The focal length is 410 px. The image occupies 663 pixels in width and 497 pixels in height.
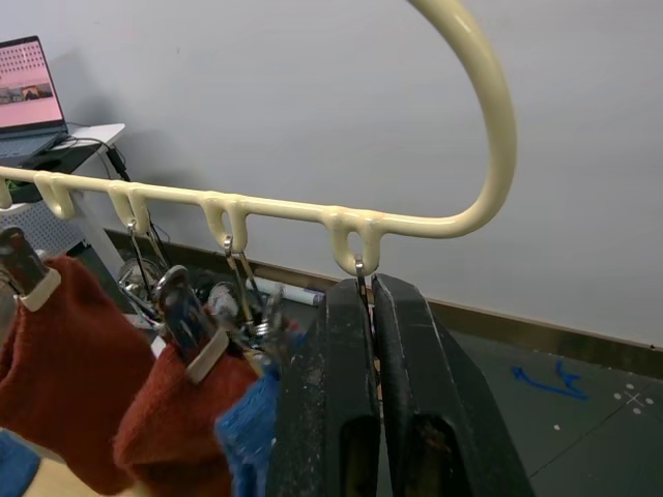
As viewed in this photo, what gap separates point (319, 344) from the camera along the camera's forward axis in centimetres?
7.1

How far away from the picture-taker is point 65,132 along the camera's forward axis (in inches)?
38.99

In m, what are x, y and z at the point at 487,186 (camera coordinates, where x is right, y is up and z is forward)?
(0.035, 0.013, 0.092)

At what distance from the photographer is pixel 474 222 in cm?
9.8

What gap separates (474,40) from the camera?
0.066 meters

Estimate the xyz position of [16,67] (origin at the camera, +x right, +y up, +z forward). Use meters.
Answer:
(-0.758, 0.429, 0.959)

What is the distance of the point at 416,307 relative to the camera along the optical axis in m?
0.080

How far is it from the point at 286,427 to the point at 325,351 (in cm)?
1.4

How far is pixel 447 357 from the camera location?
0.068 meters

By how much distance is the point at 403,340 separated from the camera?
2.76 inches

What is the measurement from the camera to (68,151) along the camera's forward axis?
932mm

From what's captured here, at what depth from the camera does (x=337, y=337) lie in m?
0.071

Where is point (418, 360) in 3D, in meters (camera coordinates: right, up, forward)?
(0.014, -0.019, 0.066)
